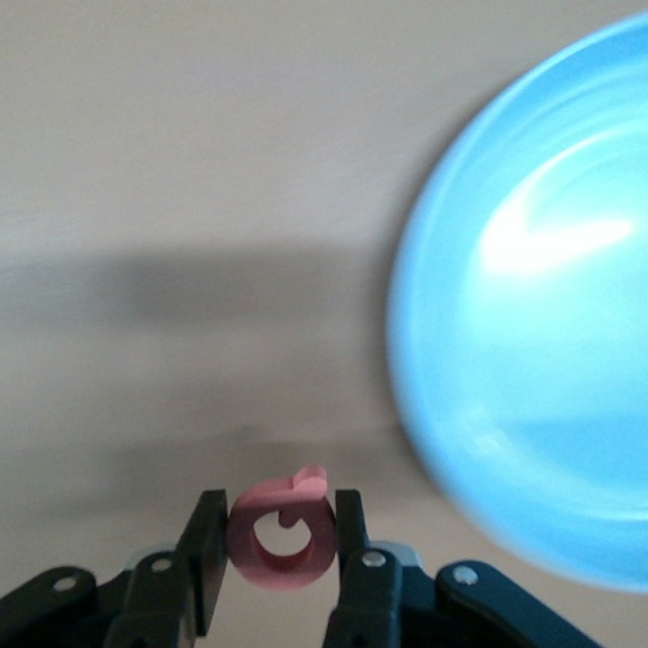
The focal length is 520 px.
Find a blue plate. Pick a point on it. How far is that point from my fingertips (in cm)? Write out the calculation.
Where the fingertips would meet: pixel (280, 516), depth ≈ 16.4 cm
Blue plate: pixel (569, 293), depth ≈ 19.4 cm
Forward = object depth − fingertip depth = 19.4 − 16.4 = 3.0 cm
Right of the fingertips ≈ 10.5 cm
Down from the fingertips ≈ -7.2 cm
Distance = √(forward² + right² + down²) = √(3.0² + 10.5² + (-7.2)²) = 13.1 cm
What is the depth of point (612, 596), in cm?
21.4
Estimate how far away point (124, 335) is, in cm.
20.9
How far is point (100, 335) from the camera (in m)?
0.21
